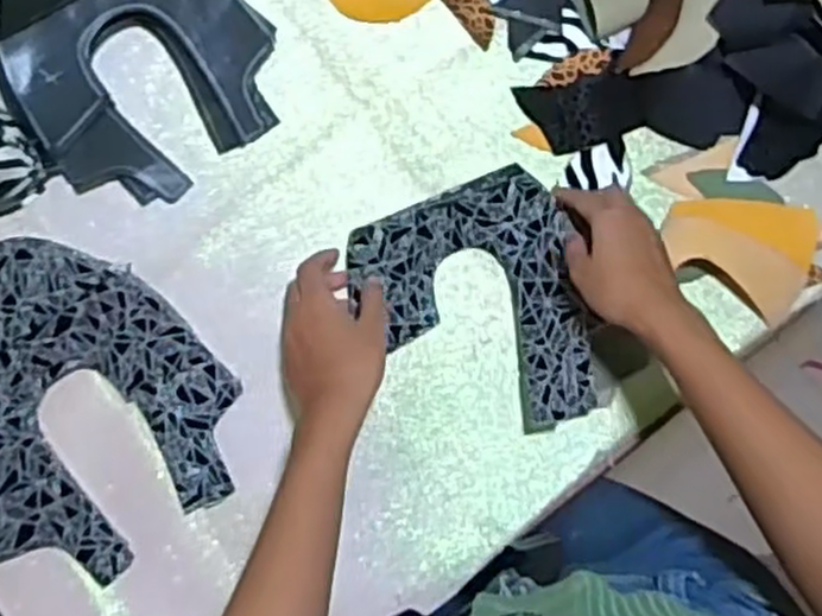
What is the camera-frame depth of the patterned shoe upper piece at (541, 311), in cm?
66.8
